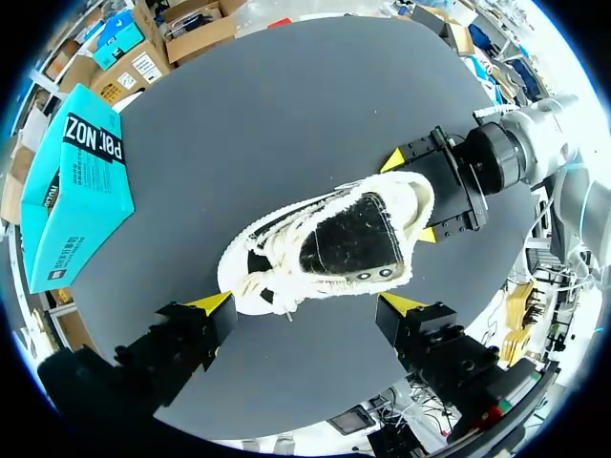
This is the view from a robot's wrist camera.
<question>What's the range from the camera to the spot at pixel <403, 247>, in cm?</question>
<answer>About 13.6cm.</answer>
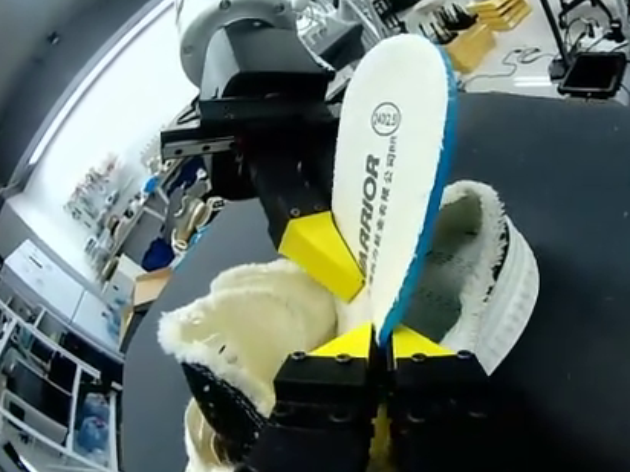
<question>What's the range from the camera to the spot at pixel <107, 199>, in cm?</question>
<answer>About 396.8cm.</answer>
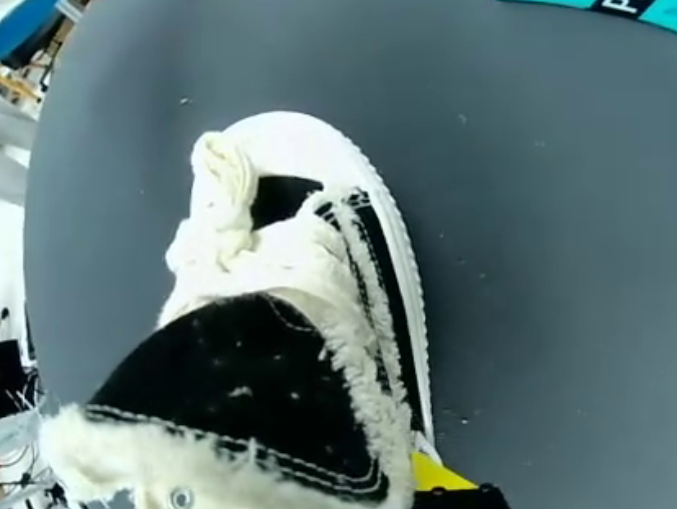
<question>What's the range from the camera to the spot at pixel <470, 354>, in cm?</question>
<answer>About 15.9cm.</answer>
